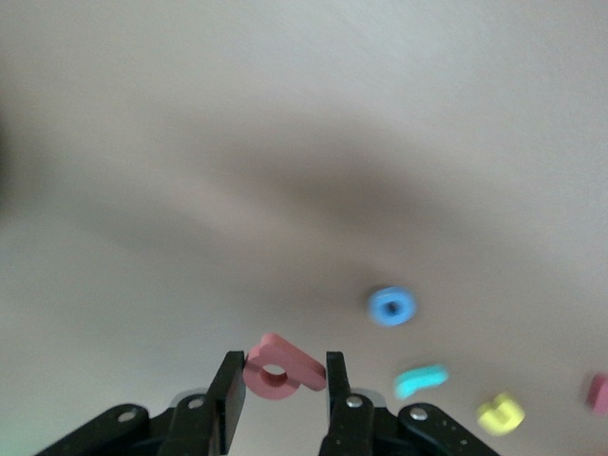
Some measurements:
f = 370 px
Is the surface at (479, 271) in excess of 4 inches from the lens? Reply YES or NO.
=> YES
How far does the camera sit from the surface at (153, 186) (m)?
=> Maybe 0.228 meters.
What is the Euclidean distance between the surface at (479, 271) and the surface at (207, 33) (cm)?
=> That's roughly 20.7 centimeters.
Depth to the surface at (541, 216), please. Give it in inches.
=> Around 8.2 inches.
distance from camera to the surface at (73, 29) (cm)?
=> The surface at (73, 29) sits about 20.0 centimeters away.
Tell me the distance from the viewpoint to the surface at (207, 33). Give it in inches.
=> 7.6 inches or so.
